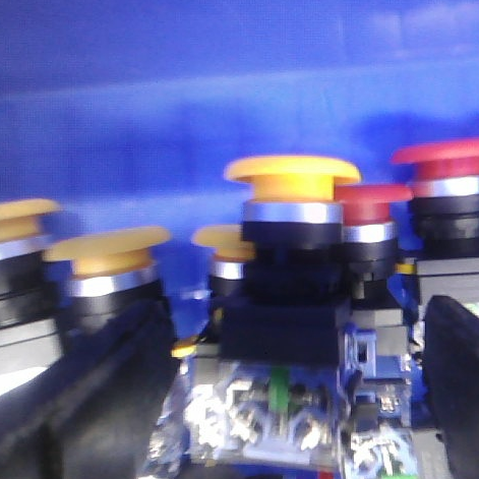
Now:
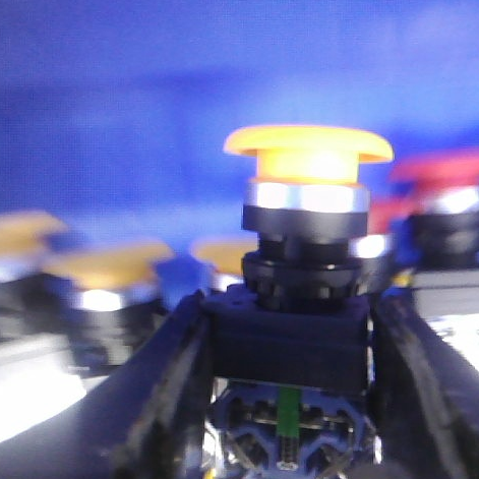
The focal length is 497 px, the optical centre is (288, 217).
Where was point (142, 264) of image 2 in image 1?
[138, 249]
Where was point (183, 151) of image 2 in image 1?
[183, 133]
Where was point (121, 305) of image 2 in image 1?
[117, 291]
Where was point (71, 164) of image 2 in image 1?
[70, 146]
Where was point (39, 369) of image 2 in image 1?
[35, 354]
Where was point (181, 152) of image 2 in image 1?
[181, 134]
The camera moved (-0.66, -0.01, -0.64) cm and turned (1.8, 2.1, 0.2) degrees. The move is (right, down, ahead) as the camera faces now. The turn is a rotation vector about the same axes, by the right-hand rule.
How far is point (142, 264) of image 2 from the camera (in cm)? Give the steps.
Match in image 1: (138, 249)
Lens distortion: small
With the camera's turn undone = (138, 249) rotated by (-1.8, -2.1, -0.2) degrees = (118, 266)
Shift in x = 118 − 142 = -24 px
Pixels from centre = 118 − 288 = -170 px
Depth = (focal length × move right − pixels from centre × move ahead) ÷ shift = (497 × (-0.66) − (-170) × (-0.64)) ÷ (-24) = (-328.02 − 108.8) ÷ (-24) = -436.82 ÷ (-24) = 18.2 cm
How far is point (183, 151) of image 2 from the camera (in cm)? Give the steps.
Match in image 1: (183, 133)
Lens distortion: small
With the camera's turn undone = (183, 133) rotated by (-1.8, -2.1, -0.2) degrees = (164, 149)
Shift in x = 164 − 183 = -19 px
Pixels from centre = 164 − 288 = -124 px
Depth = (focal length × move right − pixels from centre × move ahead) ÷ shift = (497 × (-0.66) − (-124) × (-0.64)) ÷ (-19) = (-328.02 − 79.36) ÷ (-19) = -407.38 ÷ (-19) = 21.4 cm
